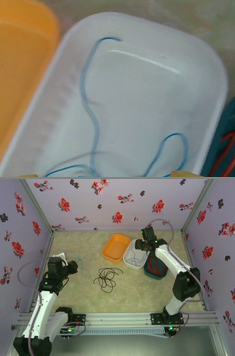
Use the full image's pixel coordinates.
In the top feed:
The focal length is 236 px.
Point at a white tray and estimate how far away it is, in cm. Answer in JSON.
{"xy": [146, 25], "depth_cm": 23.5}
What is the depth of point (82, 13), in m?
0.320
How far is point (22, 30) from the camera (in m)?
0.320
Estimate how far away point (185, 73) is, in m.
0.263
